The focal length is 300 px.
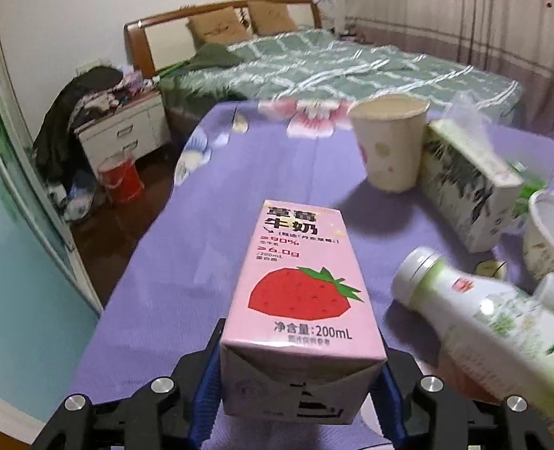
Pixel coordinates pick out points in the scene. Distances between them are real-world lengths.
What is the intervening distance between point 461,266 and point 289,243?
0.167 m

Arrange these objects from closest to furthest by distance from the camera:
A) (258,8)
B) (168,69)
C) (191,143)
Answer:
(191,143)
(168,69)
(258,8)

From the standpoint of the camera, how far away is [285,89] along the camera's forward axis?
3.777ft

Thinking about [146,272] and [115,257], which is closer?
[146,272]

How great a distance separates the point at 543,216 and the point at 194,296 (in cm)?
31.3

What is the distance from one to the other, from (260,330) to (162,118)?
2.005m

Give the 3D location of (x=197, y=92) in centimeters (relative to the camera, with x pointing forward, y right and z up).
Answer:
(146.5, -42.2, 70.6)

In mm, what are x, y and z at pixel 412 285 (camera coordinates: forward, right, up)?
(171, 84, -37)

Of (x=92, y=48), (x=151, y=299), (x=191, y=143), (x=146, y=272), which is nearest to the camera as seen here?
(x=151, y=299)

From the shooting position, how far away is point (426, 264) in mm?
170

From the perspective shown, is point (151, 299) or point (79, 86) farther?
point (79, 86)

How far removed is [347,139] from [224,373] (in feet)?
1.168

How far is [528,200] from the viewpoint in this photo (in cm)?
20.8

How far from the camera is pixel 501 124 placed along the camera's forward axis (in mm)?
976

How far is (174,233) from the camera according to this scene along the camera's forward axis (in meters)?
0.273

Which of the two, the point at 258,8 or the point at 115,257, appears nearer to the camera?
the point at 115,257

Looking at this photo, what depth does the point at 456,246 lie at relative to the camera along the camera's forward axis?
23.0 cm

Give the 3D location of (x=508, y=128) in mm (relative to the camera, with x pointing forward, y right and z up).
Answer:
(381, 382, 175)

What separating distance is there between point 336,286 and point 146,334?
0.154m

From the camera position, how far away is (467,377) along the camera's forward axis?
14.5cm

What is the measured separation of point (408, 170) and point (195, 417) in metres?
0.275

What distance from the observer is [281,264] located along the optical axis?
118 millimetres

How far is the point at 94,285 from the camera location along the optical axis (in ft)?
4.021
